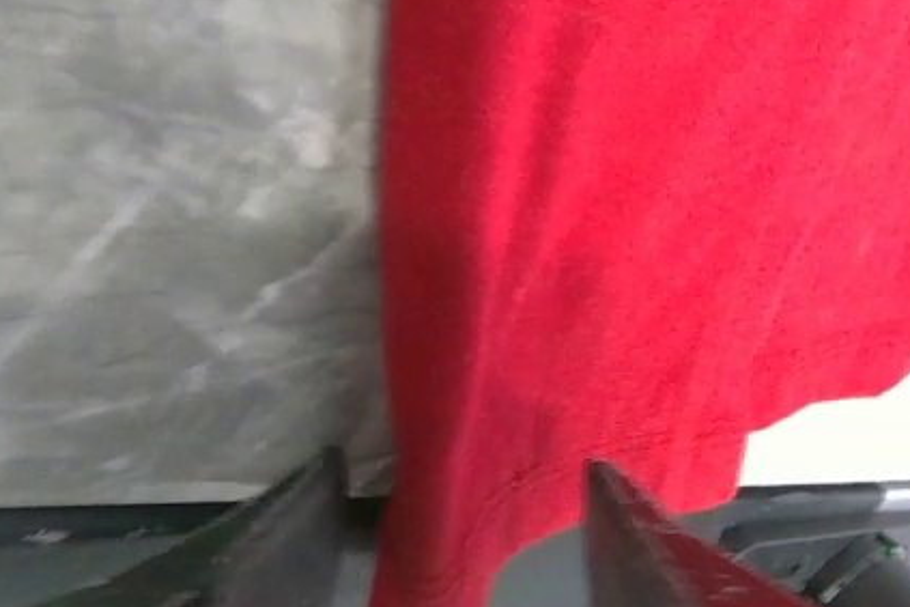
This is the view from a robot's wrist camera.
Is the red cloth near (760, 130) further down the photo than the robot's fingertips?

No

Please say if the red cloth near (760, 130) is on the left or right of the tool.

Right

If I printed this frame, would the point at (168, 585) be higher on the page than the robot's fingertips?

No

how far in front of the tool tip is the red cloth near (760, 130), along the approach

55 mm

